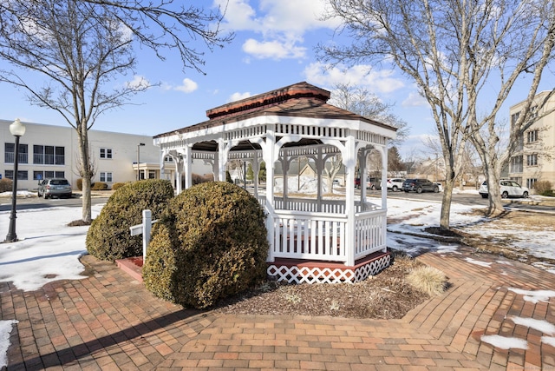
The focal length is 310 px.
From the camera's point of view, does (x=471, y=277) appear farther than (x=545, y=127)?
No

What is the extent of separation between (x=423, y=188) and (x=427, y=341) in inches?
1340

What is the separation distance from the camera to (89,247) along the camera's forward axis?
21.7 ft

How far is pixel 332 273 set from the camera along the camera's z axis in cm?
522

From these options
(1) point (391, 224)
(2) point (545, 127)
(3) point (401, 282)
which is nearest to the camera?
(3) point (401, 282)

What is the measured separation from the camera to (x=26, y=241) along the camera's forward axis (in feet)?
26.2

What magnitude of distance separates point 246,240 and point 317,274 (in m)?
1.51

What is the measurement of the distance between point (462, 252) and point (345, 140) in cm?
469

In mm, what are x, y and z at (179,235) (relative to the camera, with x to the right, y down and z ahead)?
(-1349, 678, 4254)

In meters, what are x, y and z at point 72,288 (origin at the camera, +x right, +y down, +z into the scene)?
(-3.18, 1.59, 4.82)

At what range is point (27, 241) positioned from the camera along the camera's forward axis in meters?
7.98

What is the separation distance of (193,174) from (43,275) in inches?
1382

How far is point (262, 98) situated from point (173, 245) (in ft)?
15.9

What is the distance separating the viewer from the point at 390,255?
668 cm

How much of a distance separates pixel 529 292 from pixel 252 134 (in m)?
5.21

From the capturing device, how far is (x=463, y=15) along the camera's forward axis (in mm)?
9805

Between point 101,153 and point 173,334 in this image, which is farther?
point 101,153

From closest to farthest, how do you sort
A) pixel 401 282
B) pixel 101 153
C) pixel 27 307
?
pixel 27 307, pixel 401 282, pixel 101 153

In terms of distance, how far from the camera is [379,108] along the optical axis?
28391 millimetres

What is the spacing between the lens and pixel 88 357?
3.02 meters

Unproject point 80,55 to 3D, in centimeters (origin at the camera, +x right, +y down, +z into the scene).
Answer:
(-631, -416, 992)

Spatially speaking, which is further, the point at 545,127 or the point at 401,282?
the point at 545,127

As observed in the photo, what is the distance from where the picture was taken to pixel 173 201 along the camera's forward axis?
4715 millimetres
